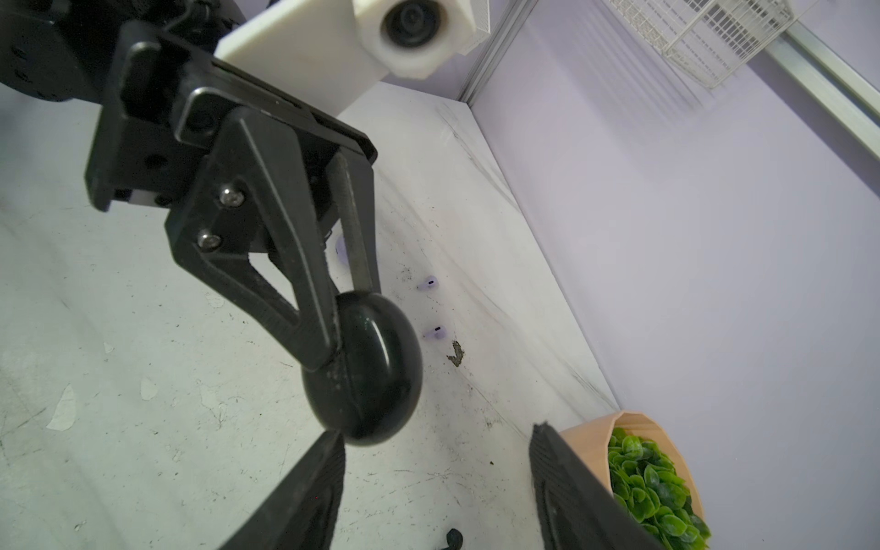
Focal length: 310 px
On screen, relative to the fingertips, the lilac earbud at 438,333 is higher.
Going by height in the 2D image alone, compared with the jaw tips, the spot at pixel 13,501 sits lower.
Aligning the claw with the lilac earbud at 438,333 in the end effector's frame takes 1cm right and 17cm down.
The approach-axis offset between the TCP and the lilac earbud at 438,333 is 27cm.
